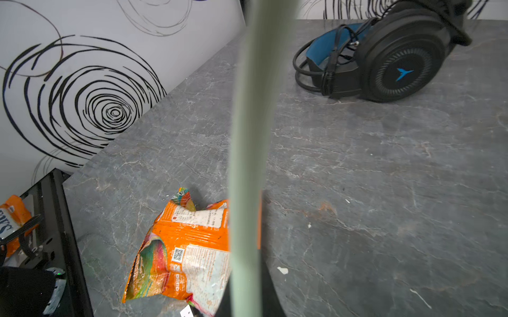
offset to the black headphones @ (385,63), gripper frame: right: 174 mm, then up: 87 mm, then forward: 183 mm
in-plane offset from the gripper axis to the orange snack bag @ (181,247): left: 67 mm, then down: 73 mm
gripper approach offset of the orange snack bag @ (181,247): 64 mm
